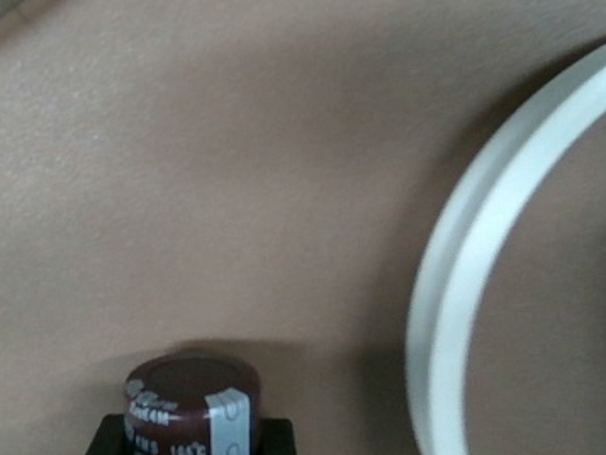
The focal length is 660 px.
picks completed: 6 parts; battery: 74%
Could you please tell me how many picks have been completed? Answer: 6 parts
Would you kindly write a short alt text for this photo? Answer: A cylindrical component with printed markings stands at the bottom of the view, near a curved white ring on a plain brownish surface.
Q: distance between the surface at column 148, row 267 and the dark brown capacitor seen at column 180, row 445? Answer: Somewhere around 0.048 m.
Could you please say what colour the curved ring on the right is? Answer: The curved ring is white.
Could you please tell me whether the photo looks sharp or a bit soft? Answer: The photo looks a bit soft and grainy.
